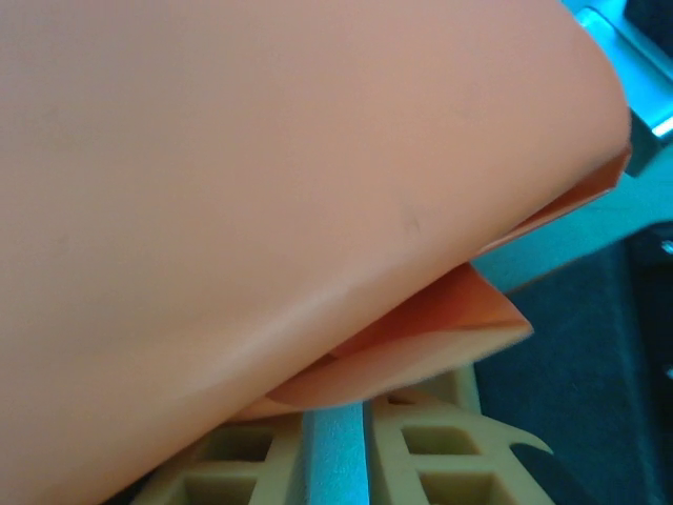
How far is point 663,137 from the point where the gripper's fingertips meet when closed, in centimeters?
10.0

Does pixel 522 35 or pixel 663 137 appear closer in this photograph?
pixel 522 35

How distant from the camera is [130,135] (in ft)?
0.167

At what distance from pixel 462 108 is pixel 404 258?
25 millimetres

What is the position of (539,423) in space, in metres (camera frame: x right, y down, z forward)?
(0.046, 0.038, 0.089)

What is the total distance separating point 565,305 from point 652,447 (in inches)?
1.21

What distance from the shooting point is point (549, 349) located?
8.9 centimetres

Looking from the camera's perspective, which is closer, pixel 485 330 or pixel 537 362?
pixel 485 330

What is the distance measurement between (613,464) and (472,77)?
3.17 inches

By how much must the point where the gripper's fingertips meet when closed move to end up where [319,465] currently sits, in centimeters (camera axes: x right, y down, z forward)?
(-0.4, 2.3, 1.4)

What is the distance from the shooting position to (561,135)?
0.065 meters

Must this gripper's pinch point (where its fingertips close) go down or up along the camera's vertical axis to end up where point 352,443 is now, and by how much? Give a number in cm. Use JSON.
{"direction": "down", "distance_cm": 1.9}

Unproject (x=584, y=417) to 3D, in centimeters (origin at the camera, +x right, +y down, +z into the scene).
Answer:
(5.3, 3.5, 8.5)

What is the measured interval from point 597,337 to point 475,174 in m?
0.051

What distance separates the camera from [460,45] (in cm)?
6.2

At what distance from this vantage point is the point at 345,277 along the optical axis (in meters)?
0.052

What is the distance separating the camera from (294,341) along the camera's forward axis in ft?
0.169

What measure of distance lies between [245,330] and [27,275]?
0.083 feet

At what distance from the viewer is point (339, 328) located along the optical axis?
0.054 meters

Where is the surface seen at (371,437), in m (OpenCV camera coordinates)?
(0.007, 0.033, 0.072)

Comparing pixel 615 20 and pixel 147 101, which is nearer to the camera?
pixel 147 101

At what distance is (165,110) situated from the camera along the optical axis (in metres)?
0.052

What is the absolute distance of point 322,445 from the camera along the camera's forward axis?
110 mm

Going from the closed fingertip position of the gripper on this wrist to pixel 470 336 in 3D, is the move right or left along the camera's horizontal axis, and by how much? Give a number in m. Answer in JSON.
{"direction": "right", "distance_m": 0.021}
